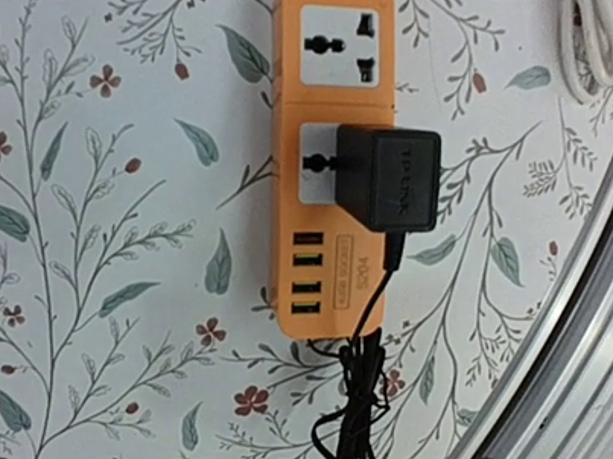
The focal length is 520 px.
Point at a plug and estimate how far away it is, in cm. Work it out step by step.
Location: (387, 167)
Edges: (385, 232), (389, 128)
Size in pixels = √((389 - 385)² + (232 - 128)²) = 104 px
True size ≈ 3.4 cm
Depth = focal length · true size / size in pixels = 520 · 3.4 / 104 = 17.0 cm
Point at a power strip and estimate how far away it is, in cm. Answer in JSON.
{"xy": [332, 20], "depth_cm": 20.0}
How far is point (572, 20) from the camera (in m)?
0.226
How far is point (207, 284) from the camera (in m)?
0.253
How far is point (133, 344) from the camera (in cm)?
25.7
